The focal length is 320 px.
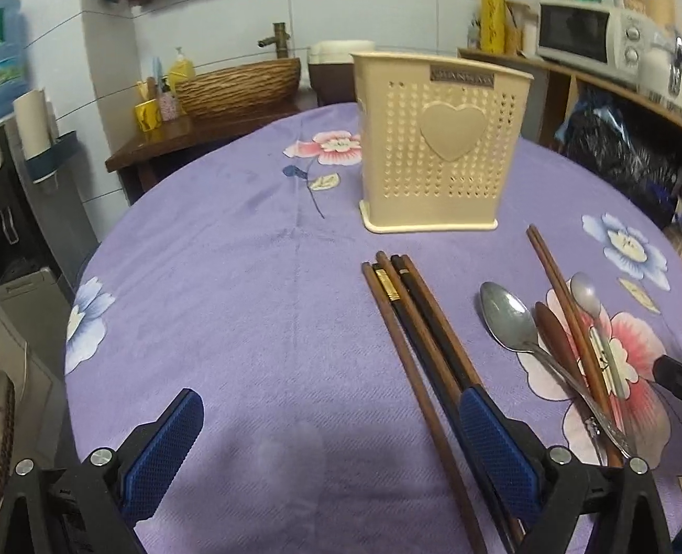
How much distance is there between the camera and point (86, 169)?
0.702 metres

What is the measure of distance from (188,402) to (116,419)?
0.113 meters

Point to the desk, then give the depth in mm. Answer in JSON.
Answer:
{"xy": [226, 287], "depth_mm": 235}

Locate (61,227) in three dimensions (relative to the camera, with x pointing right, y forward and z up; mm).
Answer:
(-779, 638, 156)

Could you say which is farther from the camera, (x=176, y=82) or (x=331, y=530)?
(x=176, y=82)

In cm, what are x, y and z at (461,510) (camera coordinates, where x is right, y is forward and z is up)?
(5.8, 11.4, -10.9)

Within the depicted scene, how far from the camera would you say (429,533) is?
10.8 centimetres

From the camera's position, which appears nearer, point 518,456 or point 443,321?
point 518,456

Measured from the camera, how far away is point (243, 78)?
2.223 feet

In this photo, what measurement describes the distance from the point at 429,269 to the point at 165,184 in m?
0.390

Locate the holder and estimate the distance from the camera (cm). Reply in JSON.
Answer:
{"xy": [439, 145], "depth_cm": 23.1}

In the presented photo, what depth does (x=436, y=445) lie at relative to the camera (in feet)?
0.467

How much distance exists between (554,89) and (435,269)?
3.776 feet

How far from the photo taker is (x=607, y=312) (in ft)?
0.664

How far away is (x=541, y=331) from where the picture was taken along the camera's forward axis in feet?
0.632

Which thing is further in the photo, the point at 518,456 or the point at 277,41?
the point at 277,41

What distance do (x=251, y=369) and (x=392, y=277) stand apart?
0.118 meters

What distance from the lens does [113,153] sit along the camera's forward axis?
2.368ft

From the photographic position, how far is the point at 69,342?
0.633ft
